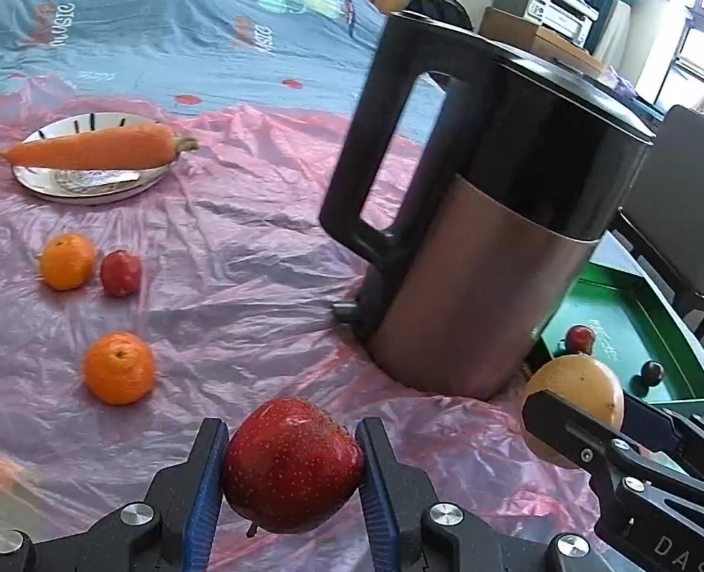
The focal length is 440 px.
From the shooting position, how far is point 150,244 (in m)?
0.335

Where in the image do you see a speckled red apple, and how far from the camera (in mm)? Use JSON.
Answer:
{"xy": [291, 465], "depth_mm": 93}

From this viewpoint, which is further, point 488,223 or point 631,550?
point 488,223

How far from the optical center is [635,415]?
174 millimetres

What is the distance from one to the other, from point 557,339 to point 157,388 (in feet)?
1.221

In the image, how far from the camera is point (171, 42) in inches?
33.64

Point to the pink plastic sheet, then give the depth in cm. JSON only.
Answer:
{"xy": [257, 265], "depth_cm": 34.8}

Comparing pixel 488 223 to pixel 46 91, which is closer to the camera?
pixel 488 223

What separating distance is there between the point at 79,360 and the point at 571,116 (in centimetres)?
32.3

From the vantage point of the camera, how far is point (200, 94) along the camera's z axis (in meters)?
0.632

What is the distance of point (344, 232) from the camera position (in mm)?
270

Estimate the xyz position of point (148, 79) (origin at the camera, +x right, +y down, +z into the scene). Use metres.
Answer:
(-0.337, -0.367, 0.644)

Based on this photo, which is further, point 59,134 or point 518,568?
point 59,134

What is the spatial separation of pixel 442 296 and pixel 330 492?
0.663ft

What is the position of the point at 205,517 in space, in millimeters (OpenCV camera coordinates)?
(-29, 48, 78)

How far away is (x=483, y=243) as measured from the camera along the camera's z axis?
25.1 cm

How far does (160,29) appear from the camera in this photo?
2.817 ft

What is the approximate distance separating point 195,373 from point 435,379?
16.8 cm

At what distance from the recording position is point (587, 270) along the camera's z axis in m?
0.529
